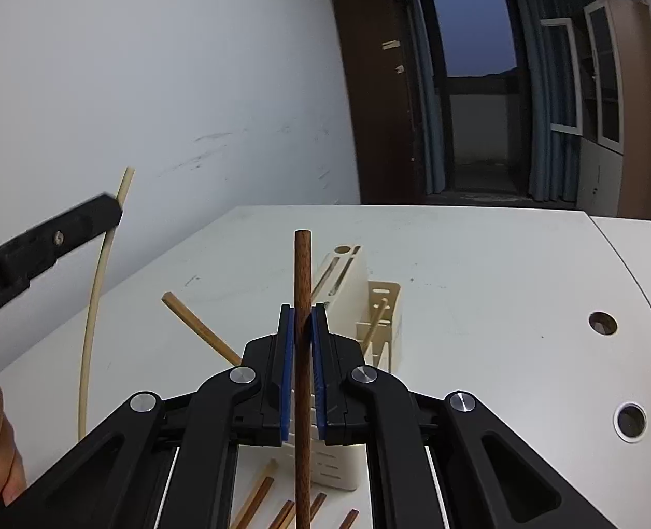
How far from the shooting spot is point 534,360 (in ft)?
1.12

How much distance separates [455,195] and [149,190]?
2759 mm

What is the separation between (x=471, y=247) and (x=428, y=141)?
2.55 metres

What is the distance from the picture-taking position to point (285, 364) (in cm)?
9.1

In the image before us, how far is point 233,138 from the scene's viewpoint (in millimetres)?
1122

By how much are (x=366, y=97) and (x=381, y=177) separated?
1.998 ft

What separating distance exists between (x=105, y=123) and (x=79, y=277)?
422 mm

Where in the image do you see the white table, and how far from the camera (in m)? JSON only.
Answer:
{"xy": [483, 282], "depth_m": 0.511}

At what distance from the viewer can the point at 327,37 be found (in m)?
1.72

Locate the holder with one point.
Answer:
(372, 306)

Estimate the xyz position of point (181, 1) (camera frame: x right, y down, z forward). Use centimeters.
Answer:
(-48.9, -91.4, 74.1)

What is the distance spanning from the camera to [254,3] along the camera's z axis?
106.6 centimetres

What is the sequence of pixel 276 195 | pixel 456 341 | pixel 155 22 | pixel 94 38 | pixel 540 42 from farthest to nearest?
pixel 540 42
pixel 276 195
pixel 155 22
pixel 94 38
pixel 456 341

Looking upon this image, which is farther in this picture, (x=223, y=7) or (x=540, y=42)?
(x=540, y=42)

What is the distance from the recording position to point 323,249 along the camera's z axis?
0.71m

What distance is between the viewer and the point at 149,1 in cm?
63.2

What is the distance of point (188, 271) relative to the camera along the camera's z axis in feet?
2.33

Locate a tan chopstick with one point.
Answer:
(198,326)

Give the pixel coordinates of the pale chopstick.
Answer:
(95, 303)

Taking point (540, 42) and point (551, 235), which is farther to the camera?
point (540, 42)

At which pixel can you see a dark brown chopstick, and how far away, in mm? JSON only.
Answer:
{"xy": [303, 266], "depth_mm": 125}

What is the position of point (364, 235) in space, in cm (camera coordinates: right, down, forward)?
(9.3, -6.7, 74.9)
